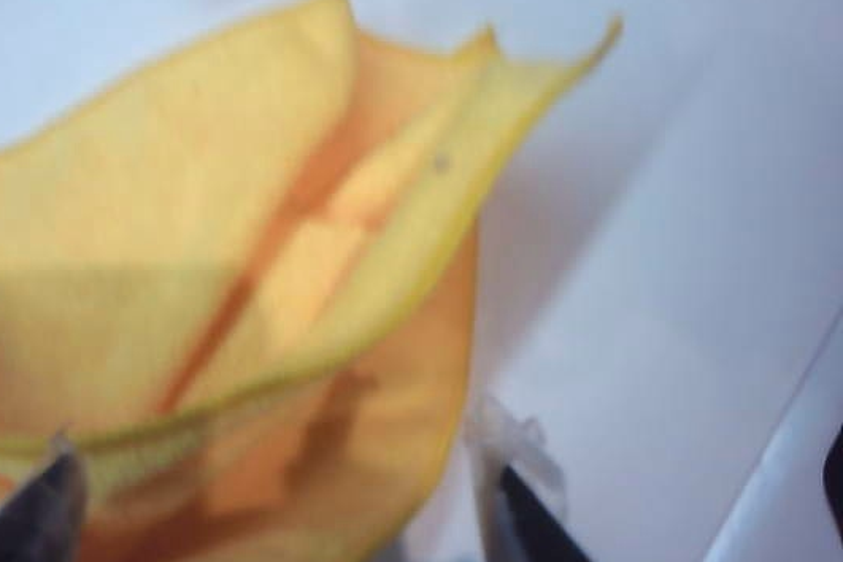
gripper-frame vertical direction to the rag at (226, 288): Down.
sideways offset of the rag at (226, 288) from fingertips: Left: 2.2cm.
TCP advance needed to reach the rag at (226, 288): 8.3cm.
